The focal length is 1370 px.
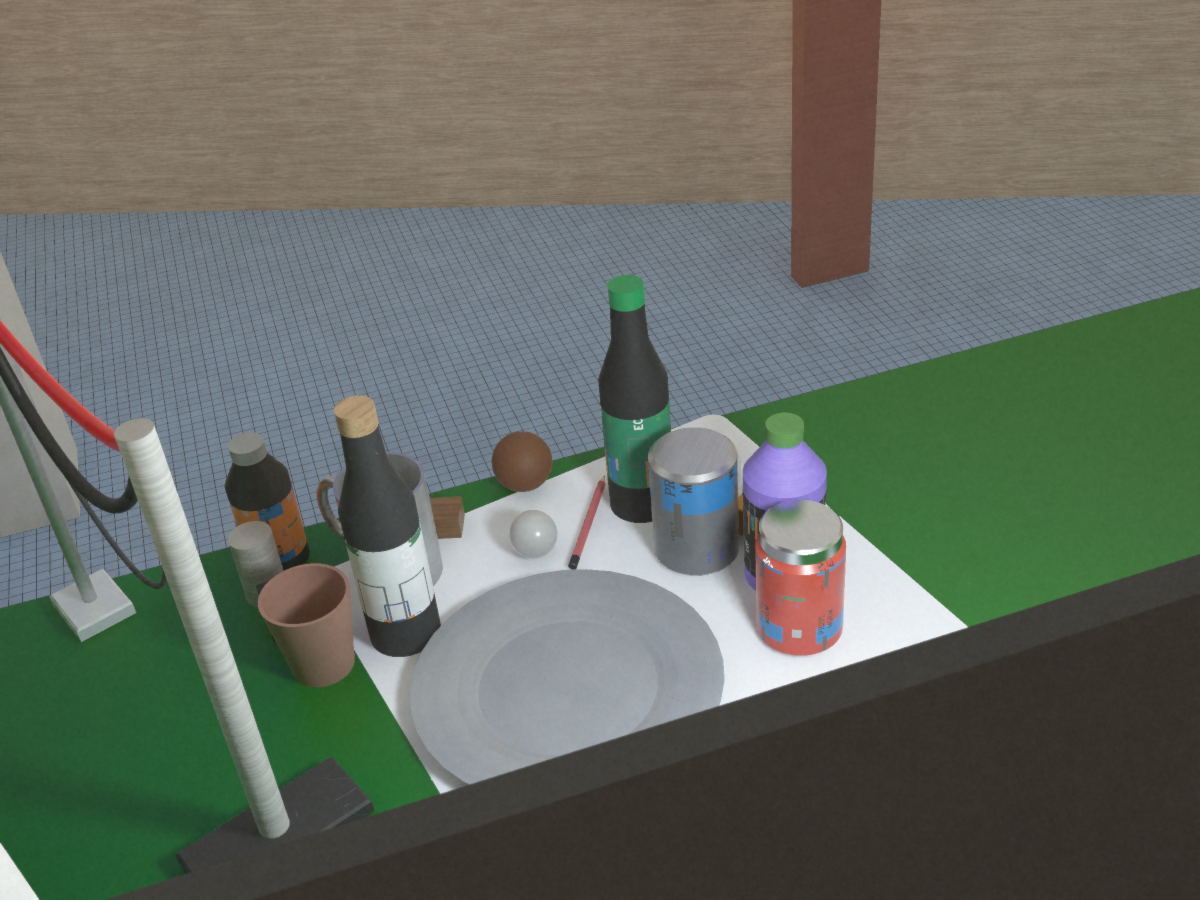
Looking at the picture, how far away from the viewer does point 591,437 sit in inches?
113.23

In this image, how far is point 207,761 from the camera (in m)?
1.05

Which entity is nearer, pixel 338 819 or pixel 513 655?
pixel 338 819

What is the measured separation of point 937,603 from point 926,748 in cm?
57.6

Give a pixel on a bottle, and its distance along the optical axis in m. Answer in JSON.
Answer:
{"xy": [383, 537], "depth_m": 1.046}

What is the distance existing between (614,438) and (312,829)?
0.41 m

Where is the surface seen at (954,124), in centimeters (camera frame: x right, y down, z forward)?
(89.8, -82.4, 346.3)

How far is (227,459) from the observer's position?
291.6cm

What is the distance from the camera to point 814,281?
10.778 ft

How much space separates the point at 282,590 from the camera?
43.36 inches

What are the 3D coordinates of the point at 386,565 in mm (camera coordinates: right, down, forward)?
(-166, 90, 1062)

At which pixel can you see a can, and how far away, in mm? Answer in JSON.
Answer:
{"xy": [694, 500], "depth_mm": 1116}

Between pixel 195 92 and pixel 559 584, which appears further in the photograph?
pixel 195 92

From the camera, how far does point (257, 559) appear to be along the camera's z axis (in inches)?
45.39

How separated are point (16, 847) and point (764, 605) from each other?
58.5 centimetres

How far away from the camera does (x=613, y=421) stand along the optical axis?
3.850 feet

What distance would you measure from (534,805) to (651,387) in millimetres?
675

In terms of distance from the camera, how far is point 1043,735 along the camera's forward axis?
587 mm

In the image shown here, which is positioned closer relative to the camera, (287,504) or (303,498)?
(287,504)
